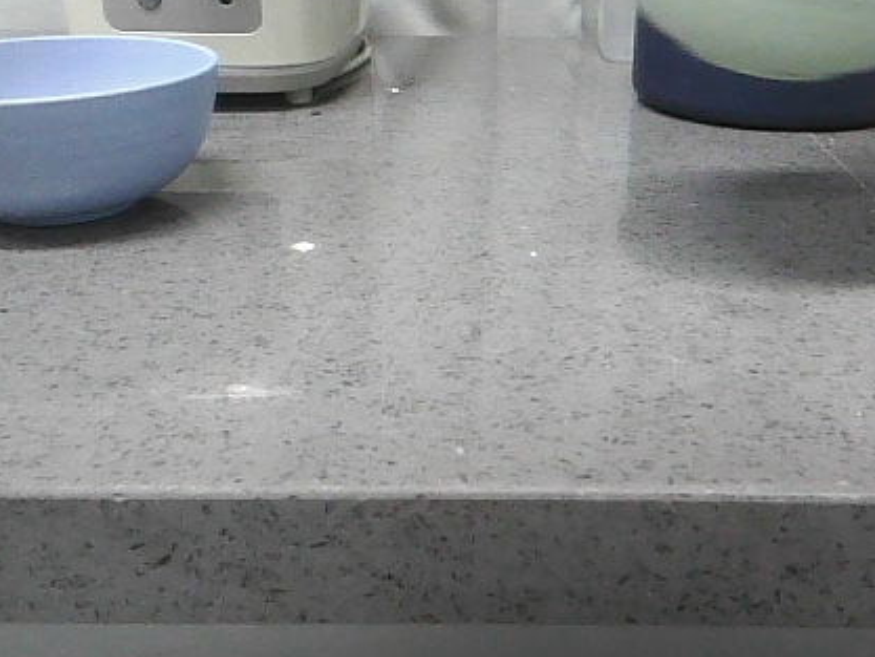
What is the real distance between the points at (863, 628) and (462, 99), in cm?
68.3
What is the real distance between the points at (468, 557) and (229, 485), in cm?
5.9
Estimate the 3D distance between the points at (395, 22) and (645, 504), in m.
0.72
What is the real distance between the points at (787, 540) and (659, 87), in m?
0.37
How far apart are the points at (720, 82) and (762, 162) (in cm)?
4.7
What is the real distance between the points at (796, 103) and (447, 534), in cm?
36.9
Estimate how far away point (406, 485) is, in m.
0.24
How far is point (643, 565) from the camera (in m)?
0.25
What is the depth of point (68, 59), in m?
0.47
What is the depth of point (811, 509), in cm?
24.4
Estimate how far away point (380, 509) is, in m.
0.24
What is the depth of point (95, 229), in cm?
41.1
